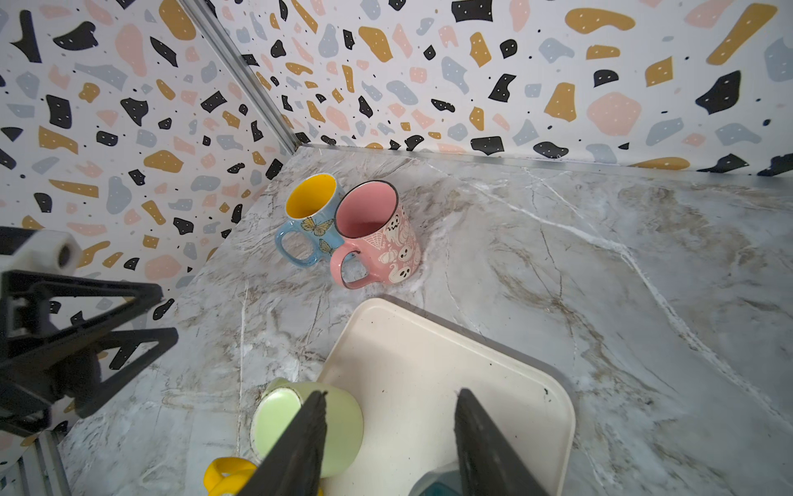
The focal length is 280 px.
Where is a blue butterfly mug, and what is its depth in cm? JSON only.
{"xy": [315, 199], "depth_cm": 44.3}
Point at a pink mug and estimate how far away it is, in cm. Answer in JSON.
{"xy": [381, 250], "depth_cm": 34.2}
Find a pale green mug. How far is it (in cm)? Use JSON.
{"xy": [285, 397], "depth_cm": 25.7}
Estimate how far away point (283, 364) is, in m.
0.40
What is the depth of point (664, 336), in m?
0.27
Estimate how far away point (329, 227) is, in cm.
39.7
